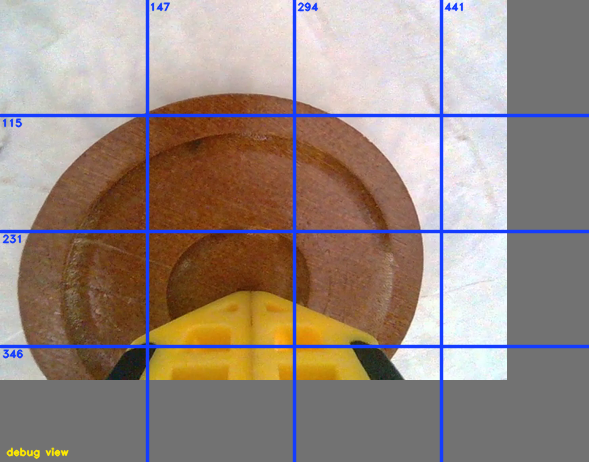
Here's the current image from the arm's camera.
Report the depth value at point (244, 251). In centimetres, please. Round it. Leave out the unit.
9
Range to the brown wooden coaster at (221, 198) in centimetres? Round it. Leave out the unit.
8
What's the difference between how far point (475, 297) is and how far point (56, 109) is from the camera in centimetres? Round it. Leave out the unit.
4
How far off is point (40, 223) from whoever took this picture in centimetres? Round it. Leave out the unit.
7
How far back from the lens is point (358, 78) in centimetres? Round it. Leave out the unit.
8
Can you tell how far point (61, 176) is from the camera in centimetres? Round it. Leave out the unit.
8
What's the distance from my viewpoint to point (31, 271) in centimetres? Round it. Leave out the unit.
8
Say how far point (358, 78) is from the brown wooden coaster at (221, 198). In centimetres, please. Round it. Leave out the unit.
5
